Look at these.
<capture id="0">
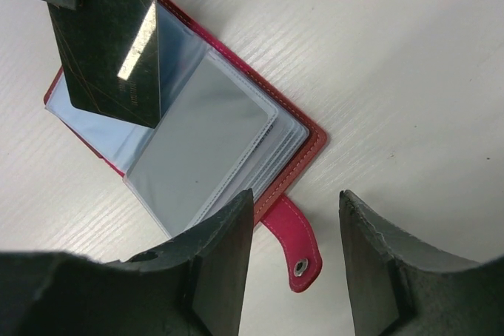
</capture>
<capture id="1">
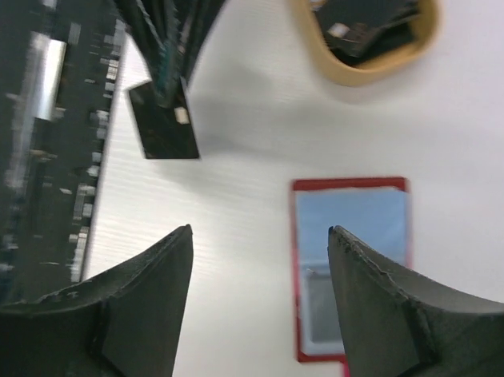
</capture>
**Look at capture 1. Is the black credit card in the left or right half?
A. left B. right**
B

